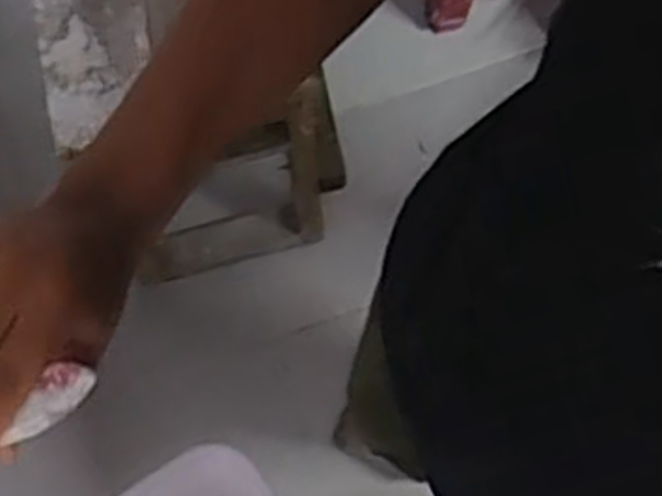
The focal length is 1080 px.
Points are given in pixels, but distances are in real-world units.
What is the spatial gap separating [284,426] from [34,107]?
55.1 cm

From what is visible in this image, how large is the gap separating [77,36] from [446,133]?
66.9 cm

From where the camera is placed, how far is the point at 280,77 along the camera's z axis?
1.701 feet

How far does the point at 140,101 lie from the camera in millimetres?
509

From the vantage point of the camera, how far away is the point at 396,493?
142.9 cm

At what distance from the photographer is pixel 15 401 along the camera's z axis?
1.436ft

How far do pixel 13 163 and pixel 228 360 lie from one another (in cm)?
41.4

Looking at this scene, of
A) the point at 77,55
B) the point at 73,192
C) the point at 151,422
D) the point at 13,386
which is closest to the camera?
the point at 13,386

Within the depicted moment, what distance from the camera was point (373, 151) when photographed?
1.60 meters

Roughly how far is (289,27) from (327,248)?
1.02m

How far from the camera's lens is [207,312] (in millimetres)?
1482

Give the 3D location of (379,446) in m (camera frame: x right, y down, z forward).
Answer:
(0.059, 0.245, 1.355)

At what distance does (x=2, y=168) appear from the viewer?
4.922ft

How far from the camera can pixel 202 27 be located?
509 millimetres

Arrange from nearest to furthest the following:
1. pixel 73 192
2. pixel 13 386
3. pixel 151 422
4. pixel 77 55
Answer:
pixel 13 386, pixel 73 192, pixel 77 55, pixel 151 422

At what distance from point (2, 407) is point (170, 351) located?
1.02 metres

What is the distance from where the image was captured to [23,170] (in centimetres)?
151.3

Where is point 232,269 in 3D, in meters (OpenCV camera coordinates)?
(-0.138, 0.030, 1.508)

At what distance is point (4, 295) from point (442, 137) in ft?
4.01

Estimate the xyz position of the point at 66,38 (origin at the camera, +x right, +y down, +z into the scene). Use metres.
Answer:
(-0.276, -0.219, 1.106)

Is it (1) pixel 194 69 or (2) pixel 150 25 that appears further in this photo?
(2) pixel 150 25

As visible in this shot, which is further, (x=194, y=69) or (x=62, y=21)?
(x=62, y=21)

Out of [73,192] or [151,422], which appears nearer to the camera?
[73,192]
